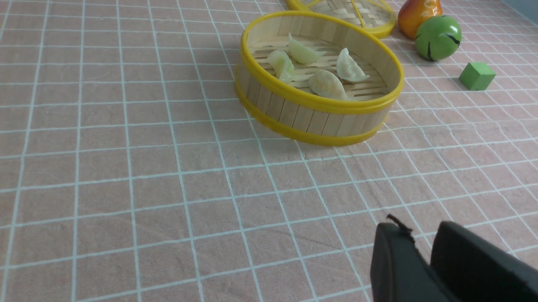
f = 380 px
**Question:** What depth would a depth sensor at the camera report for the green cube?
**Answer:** roughly 65.5 centimeters

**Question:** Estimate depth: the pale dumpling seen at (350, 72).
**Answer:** roughly 52.7 centimeters

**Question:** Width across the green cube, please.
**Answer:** roughly 5.1 centimeters

